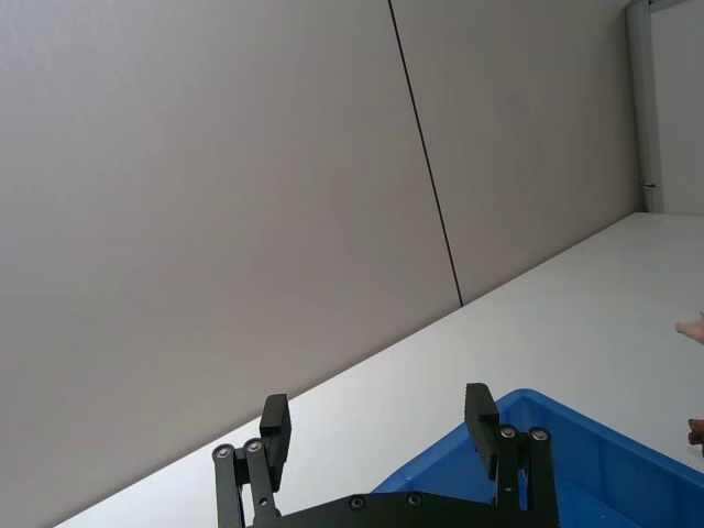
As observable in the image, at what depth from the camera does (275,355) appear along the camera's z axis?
53.0 cm

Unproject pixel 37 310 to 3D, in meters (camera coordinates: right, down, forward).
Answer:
(-0.302, 0.051, 0.411)

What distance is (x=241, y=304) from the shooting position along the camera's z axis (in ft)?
1.645

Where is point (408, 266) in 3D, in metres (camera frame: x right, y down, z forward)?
(0.075, 0.013, 0.599)

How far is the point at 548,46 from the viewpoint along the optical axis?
0.641m

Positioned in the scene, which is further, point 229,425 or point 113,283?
point 229,425

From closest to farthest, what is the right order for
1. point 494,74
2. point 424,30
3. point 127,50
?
point 127,50 → point 424,30 → point 494,74

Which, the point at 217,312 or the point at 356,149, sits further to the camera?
the point at 356,149

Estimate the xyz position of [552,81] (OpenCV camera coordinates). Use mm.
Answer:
(304, -268, 657)

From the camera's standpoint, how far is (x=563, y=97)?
0.671 meters

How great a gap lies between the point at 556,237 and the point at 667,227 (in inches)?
7.15

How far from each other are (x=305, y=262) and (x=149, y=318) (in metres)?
0.183

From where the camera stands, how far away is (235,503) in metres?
0.137

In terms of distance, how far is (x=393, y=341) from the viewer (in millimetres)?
606

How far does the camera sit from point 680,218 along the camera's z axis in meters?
0.724

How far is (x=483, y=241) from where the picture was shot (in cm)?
65.2

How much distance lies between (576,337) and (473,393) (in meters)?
0.399

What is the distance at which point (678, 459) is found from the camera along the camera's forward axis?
1.074 feet

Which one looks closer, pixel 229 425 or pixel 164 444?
pixel 164 444

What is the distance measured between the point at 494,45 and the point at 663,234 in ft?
1.321

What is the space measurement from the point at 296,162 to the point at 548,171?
16.38 inches

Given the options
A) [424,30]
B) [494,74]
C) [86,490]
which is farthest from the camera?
[494,74]

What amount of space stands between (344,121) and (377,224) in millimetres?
136
